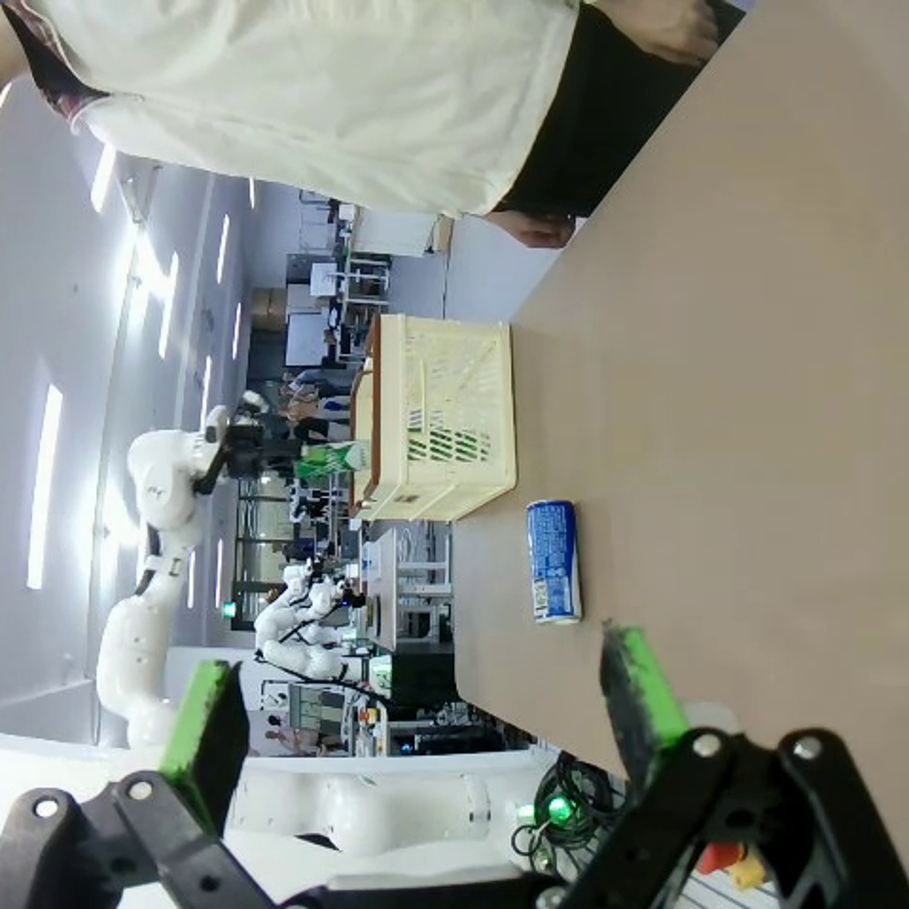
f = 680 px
Q1. gripper aperture needed for the blue can? Use cm.
A1. ~5.1cm

Q2. Longest visible extent of the blue can? Use cm.
A2. ~13.3cm

Q3. Any idea how far the basket at 432,402 is from the blue can at 550,519? Use cm.
A3. ~28.9cm

